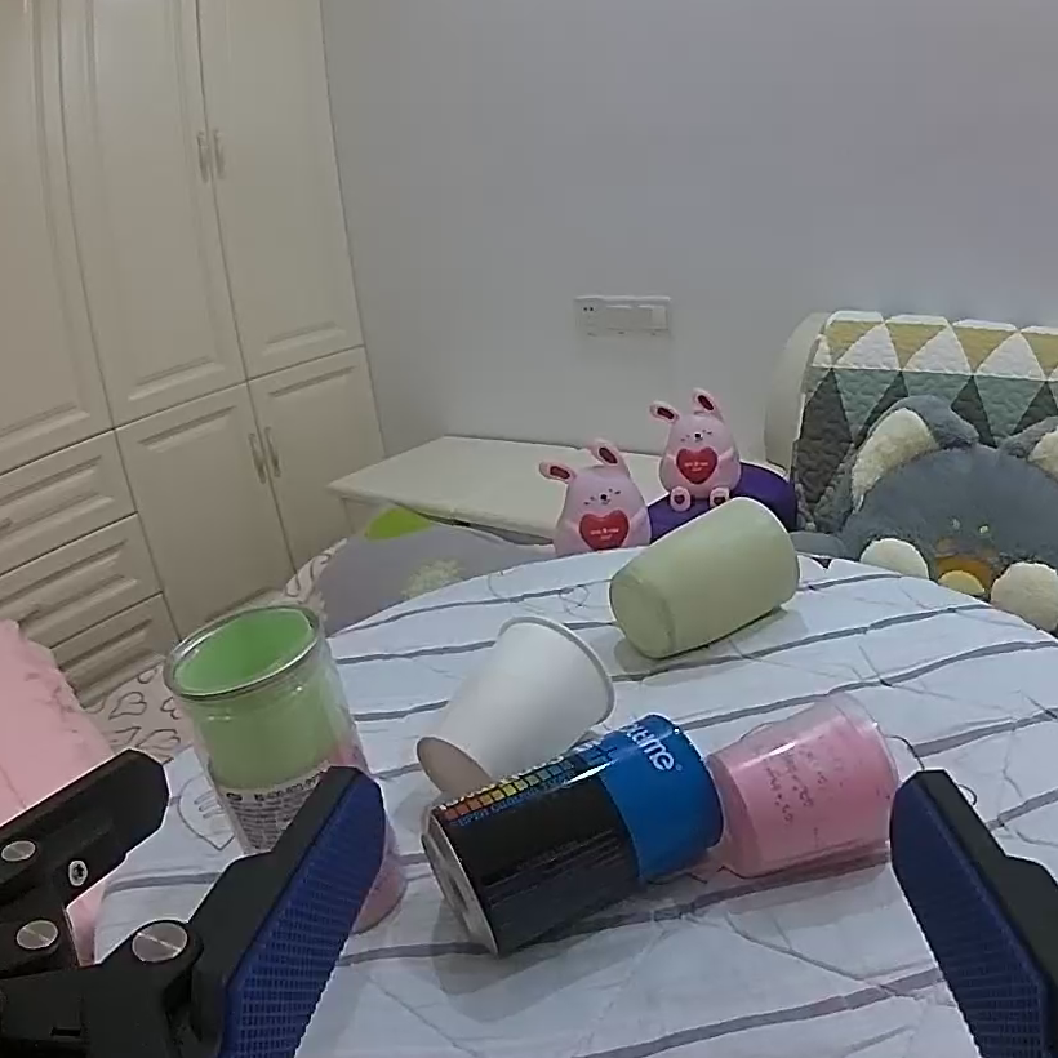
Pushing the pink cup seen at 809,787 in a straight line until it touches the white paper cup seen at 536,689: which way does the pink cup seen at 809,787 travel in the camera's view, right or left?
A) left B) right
A
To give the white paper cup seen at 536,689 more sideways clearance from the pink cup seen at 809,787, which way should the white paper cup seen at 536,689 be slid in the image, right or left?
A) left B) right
A
